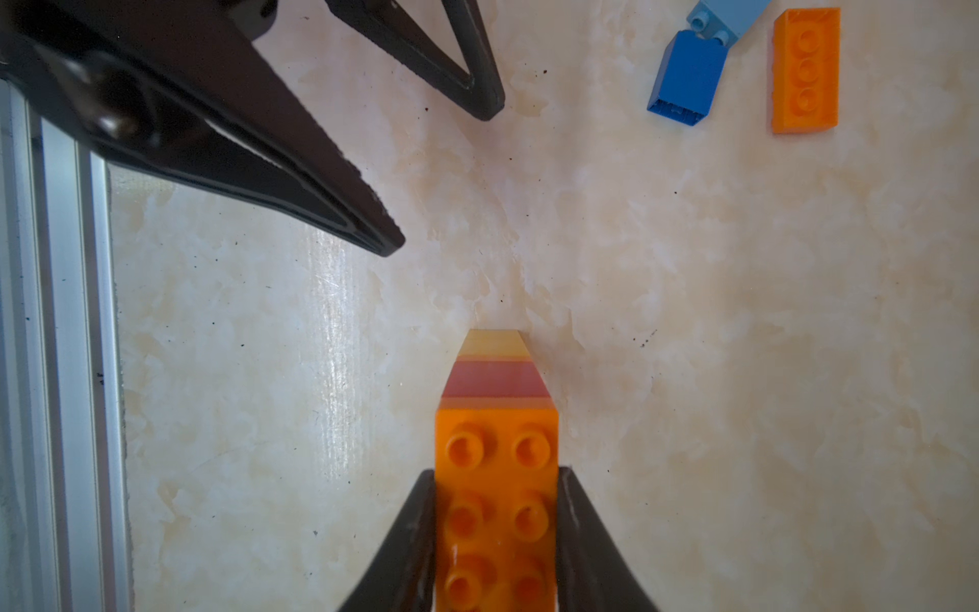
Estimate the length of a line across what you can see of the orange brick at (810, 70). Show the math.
Real size ≈ 3.7 cm
Opposite edges: (773, 69), (838, 71)
Size in the image = √((838 - 773)² + (71 - 69)²) = 65 px
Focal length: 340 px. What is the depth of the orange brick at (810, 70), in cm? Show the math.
Distance from the camera = focal length · real size / size in the image = 340 · 3.7 / 65 = 19.4 cm
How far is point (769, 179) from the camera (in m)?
0.22
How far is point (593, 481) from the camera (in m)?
0.23
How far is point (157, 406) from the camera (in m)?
0.23
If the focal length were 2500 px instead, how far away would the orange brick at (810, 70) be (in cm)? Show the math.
Distance from the camera = focal length · real size / size in the image = 2500 · 3.7 / 65 = 142.3 cm
